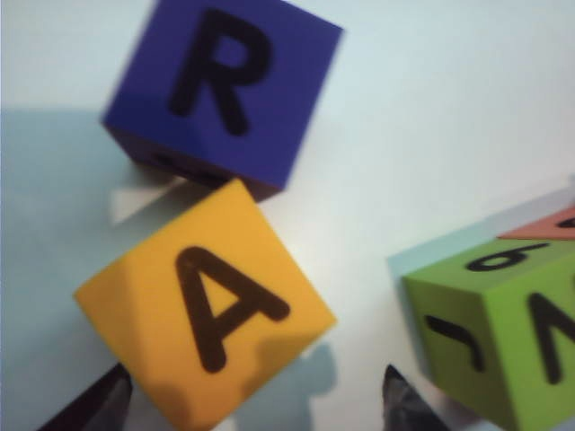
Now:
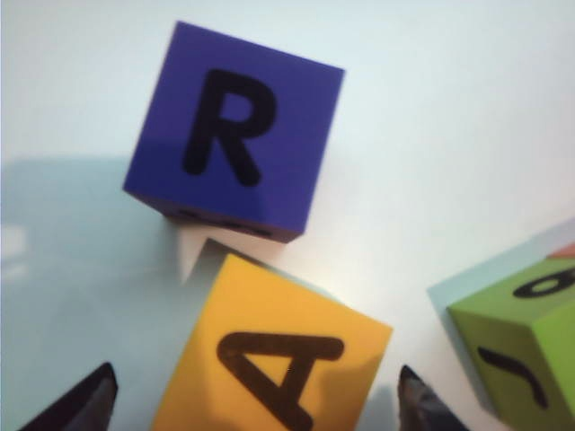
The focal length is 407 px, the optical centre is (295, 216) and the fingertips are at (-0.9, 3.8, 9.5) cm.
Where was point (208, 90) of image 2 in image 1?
[204, 29]
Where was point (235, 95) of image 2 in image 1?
[231, 39]
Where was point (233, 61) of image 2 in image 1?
[232, 3]
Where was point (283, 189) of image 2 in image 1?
[269, 142]
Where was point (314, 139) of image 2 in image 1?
[305, 95]
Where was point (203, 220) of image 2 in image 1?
[176, 169]
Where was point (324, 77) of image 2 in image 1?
[323, 34]
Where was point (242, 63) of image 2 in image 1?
[241, 6]
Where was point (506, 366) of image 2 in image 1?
[450, 333]
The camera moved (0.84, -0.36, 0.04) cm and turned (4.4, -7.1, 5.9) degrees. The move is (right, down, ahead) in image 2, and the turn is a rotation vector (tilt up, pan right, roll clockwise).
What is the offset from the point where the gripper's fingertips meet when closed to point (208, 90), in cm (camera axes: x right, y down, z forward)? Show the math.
In image 1: (204, 29)
Lens distortion: small
With the camera's turn undone = (204, 29) rotated by (-4.4, 7.1, -5.9) degrees = (242, 76)
Disparity in x = 242 − 208 = 34 px
Pixels from centre = 242 − 295 = -53 px
Depth = (focal length × move right − pixels from centre × move ahead) / disparity = (407 × 0.84 − (-53) × 0.04) / 34 = (341.88 − (-2.12)) / 34 = 344 / 34 = 10.1 cm
Right of the camera = (x − centre x) × depth / focal length = (208 − 295) × 10.1 / 407 = -2.2 cm
Down from the camera = (y − centre y) × depth / focal length = (90 − 216) × 10.1 / 407 = -3.1 cm
From the fingertips = (right, down, depth) − fingertips = (-2.2, -3.1, 10.1) − (-0.9, 3.8, 9.5) = (-1.3, -6.9, 0.6) cm
Between the fingers? no
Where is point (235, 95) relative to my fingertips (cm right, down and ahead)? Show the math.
In image 1: (231, 39)
Lens distortion: small
With the camera's turn undone = (231, 39) rotated by (-4.4, 7.1, -5.9) degrees = (268, 82)
Disparity in x = 268 − 235 = 33 px
Pixels from centre = 268 − 295 = -27 px
Depth = (focal length × move right − pixels from centre × move ahead) / disparity = (407 × 0.84 − (-27) × 0.04) / 33 = (341.88 − (-1.08)) / 33 = 342.96 / 33 = 10.4 cm
Right of the camera = (x − centre x) × depth / focal length = (235 − 295) × 10.4 / 407 = -1.5 cm
Down from the camera = (y − centre y) × depth / focal length = (95 − 216) × 10.4 / 407 = -3.1 cm
From the fingertips = (right, down, depth) − fingertips = (-1.5, -3.1, 10.4) − (-0.9, 3.8, 9.5) = (-0.6, -6.9, 0.9) cm
Between the fingers? no
